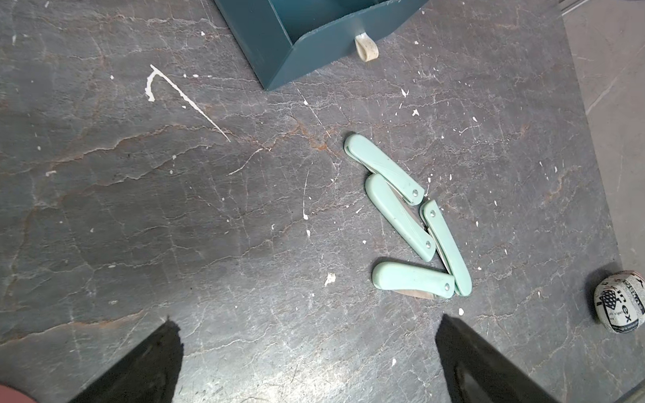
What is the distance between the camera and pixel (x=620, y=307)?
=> roughly 0.395 metres
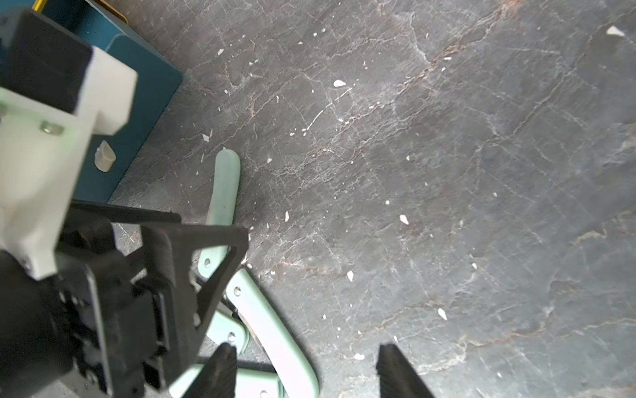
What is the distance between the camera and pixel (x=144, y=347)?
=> roughly 0.125 metres
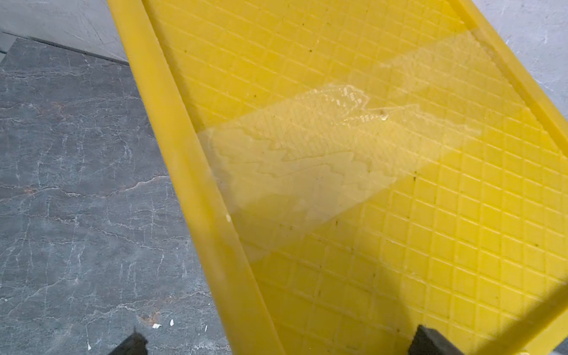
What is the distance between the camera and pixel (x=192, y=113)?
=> roughly 0.116 metres
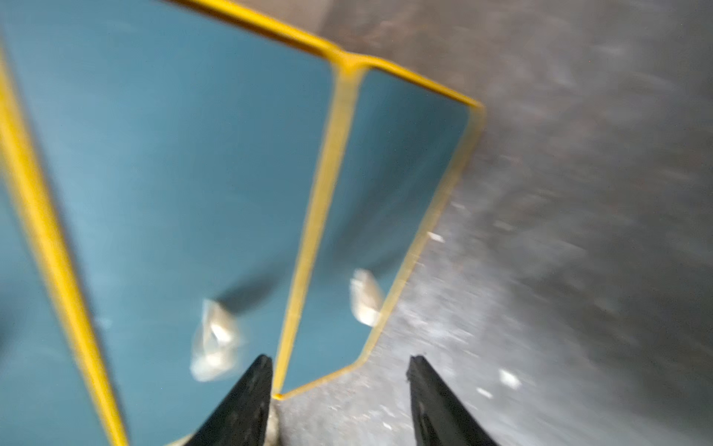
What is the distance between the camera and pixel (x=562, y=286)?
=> roughly 0.093 metres
